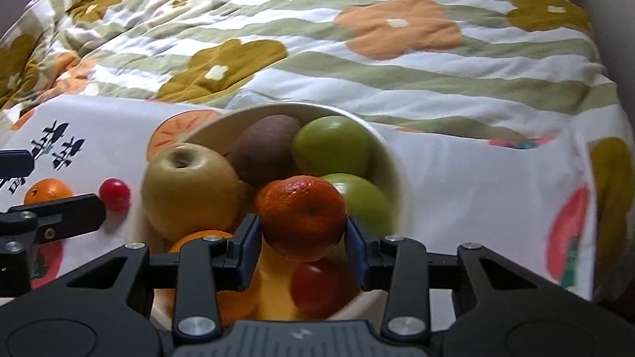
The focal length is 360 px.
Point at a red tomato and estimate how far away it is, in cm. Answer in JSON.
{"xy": [319, 287], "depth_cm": 19.1}
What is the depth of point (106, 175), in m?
0.333
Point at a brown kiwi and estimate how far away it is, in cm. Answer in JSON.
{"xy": [266, 148], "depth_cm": 26.1}
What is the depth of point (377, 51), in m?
0.699
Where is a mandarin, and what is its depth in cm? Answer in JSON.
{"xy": [302, 215], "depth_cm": 13.1}
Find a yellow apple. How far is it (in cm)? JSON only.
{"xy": [190, 189], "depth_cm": 22.0}
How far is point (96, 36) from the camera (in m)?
1.056
